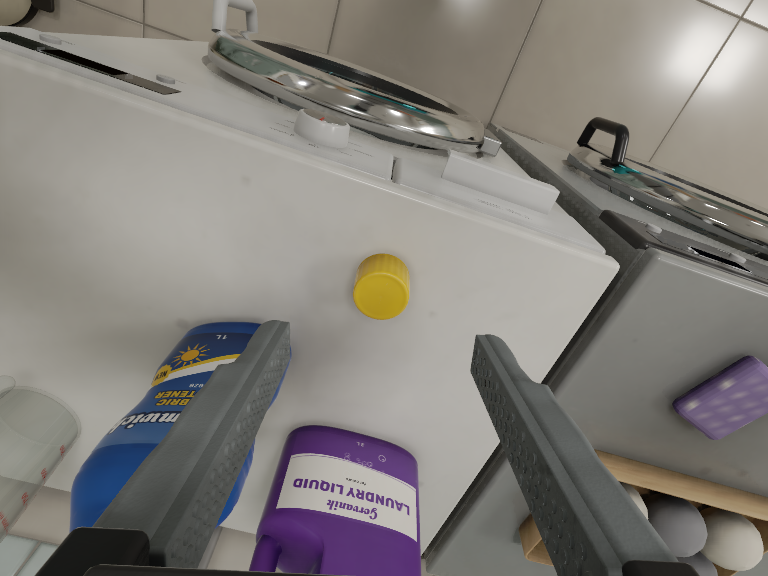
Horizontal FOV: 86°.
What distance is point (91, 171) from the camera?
0.350m

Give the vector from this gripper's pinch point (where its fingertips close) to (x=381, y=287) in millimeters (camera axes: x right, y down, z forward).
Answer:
(-1, -24, 184)

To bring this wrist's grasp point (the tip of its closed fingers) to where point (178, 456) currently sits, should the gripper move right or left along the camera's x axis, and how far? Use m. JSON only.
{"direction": "left", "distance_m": 0.042}

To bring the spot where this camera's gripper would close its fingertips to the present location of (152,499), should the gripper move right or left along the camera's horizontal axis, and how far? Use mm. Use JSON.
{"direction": "left", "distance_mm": 41}

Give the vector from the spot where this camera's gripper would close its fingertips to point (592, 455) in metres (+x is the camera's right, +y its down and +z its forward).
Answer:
(0.050, 0.016, -0.068)

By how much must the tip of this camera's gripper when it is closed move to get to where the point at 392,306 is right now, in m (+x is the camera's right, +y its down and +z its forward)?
(0.008, -0.008, 0.193)

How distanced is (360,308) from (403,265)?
0.180ft

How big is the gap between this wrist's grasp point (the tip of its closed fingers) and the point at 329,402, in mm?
325

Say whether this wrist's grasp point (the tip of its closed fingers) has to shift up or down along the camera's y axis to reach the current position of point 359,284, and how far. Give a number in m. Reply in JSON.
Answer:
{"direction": "up", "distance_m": 0.027}

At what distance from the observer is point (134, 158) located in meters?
0.343

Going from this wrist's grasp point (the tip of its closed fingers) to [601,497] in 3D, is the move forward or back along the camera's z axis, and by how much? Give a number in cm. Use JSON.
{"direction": "back", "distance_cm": 8.2}

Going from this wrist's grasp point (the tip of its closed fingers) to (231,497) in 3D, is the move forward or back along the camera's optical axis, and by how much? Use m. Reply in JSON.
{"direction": "forward", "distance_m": 0.116}

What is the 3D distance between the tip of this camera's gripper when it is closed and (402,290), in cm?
18.7

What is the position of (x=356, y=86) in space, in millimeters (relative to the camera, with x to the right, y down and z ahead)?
(-33, -241, 496)

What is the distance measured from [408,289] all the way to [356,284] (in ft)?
0.146

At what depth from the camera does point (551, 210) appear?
1.513ft

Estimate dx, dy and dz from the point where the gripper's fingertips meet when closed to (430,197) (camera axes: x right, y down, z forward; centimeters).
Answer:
(4.1, -10.1, 19.0)

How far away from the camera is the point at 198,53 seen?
2.046 feet

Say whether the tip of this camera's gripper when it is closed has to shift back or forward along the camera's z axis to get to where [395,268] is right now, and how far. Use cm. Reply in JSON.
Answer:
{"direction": "forward", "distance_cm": 18.9}

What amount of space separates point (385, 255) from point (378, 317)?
0.183 feet
